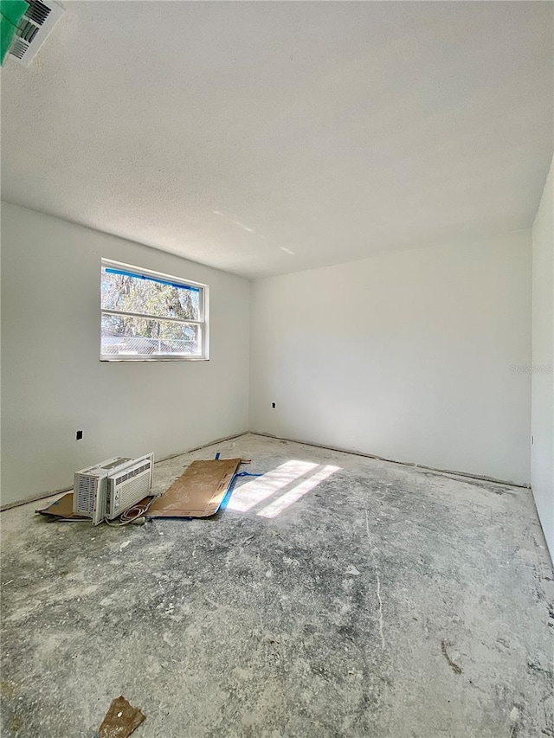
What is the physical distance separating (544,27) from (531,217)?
2046 mm

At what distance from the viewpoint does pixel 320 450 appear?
14.0 feet

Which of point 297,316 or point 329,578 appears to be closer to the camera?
point 329,578

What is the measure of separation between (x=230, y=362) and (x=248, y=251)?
5.91 ft

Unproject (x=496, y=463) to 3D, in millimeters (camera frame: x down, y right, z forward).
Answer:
(1003, 2333, 3176)

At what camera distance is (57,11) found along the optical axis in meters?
1.09

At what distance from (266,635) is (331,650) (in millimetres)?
304

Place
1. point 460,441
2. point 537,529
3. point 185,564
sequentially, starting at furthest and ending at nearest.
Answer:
point 460,441, point 537,529, point 185,564

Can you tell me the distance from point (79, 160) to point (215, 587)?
9.11 ft

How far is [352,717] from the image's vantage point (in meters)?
1.08

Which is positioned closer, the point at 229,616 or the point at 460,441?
the point at 229,616

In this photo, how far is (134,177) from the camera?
6.98 feet

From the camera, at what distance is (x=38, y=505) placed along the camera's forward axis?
2621 millimetres

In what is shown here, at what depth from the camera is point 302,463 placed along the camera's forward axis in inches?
146

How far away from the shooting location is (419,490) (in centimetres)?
296

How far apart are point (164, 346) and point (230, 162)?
2510 millimetres

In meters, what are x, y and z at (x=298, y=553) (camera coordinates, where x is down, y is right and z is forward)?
(1.23, 0.14, 1.99)

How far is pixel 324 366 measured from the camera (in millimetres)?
4363

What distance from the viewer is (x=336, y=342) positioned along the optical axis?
4.23 m

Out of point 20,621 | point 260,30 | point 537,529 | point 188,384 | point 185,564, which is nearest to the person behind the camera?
point 260,30

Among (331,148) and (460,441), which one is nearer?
(331,148)

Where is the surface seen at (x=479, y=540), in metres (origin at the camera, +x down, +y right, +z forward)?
(1.24, 1.46, 2.16)

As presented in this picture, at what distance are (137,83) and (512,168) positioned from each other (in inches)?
91.5
